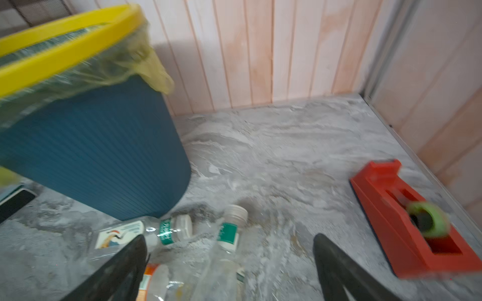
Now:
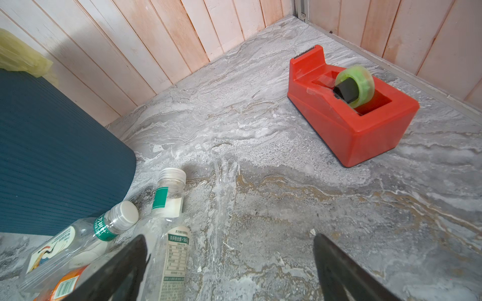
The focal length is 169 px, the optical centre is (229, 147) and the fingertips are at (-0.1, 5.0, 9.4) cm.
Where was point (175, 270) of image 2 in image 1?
out of view
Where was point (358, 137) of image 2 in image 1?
[427, 270]
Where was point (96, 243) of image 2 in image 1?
[156, 243]
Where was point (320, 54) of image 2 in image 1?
[396, 168]
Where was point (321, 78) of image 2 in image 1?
[394, 190]
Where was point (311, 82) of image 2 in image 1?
[385, 191]
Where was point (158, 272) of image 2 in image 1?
out of view
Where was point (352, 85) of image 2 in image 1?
[429, 221]
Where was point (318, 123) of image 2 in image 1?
[380, 227]
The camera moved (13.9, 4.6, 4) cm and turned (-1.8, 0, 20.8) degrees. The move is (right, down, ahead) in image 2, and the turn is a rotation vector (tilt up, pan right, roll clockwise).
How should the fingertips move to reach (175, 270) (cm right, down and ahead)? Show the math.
Same point in image 1: out of view, so can't triangulate
Depth by eye ≈ 19.2 cm
Right of the camera ≈ -6.1 cm
Down from the camera ≈ 13.2 cm
Offset = (right, down, depth) - fingertips = (-6.1, 13.2, 19.2) - (-0.1, 5.0, 9.4) = (-6.0, 8.2, 9.8) cm
Between the fingers? no
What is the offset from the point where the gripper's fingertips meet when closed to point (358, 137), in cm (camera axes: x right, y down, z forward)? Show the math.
Same point in image 1: (427, 270)
Lens distortion: small
With the camera's turn undone = (427, 270) rotated by (1.8, 0, -20.8) degrees = (453, 186)
Parallax in x = 453 - 358 = 95 px
Pixels from centre = 453 - 229 = 224 px
Depth = (focal length · move right - pixels from centre · move ahead) / parallax = (169 · 13.9 - 224 · 4) / 95 = (2349.1 - 896) / 95 = 1453.1 / 95 = 15.3 cm
Right of the camera = (x - centre x) · depth / focal length = (358 - 229) · 15.3 / 169 = 11.7 cm
Down from the camera = (y - centre y) · depth / focal length = (137 - 147) · 15.3 / 169 = -0.9 cm
Offset = (right, down, depth) - fingertips = (11.7, -0.9, 15.3) - (-0.1, 5.0, 9.4) = (11.8, -5.9, 5.9) cm
Between the fingers? no
